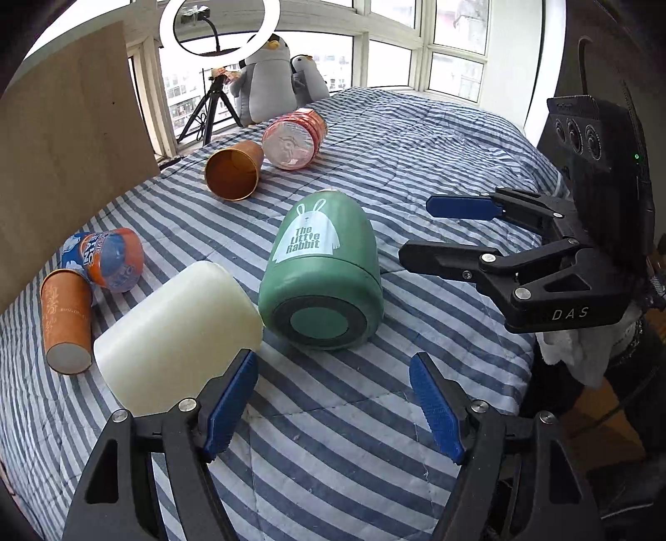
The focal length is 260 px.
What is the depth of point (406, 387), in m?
0.160
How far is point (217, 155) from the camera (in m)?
0.268
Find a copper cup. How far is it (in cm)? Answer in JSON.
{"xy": [234, 167], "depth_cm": 31.7}
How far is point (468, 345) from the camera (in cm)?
18.2
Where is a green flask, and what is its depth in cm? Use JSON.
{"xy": [320, 290], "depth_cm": 12.9}
